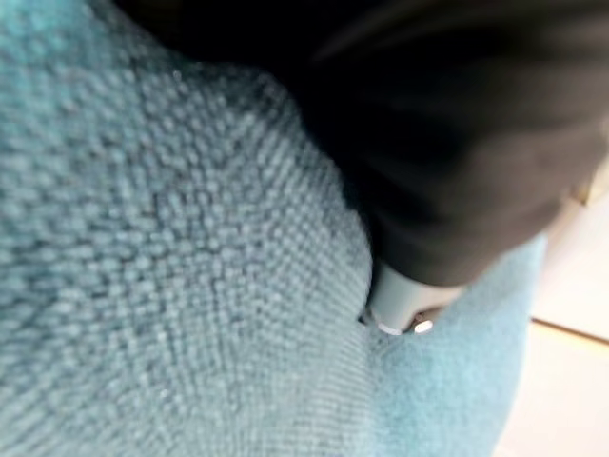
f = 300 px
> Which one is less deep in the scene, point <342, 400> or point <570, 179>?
point <570, 179>
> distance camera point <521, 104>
roughly 4 cm
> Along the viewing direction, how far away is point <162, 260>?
roughly 6 cm
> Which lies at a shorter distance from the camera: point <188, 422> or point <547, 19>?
point <547, 19>
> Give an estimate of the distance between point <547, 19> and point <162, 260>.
roughly 7 cm
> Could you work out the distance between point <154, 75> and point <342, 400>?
roughly 10 cm
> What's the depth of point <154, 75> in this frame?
roughly 5 cm
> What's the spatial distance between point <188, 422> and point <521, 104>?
roughly 9 cm
